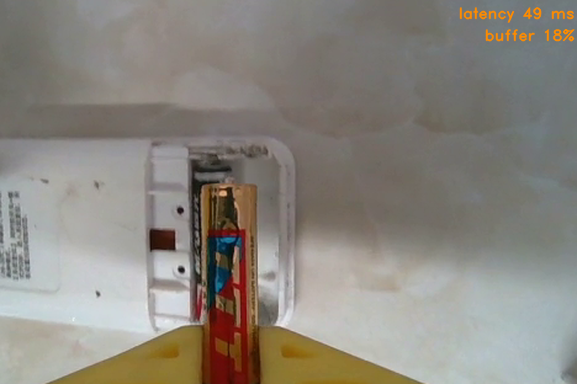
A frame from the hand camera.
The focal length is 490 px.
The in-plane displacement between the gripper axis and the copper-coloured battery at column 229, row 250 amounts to 0.0 inches to the left and 1.0 inches up.
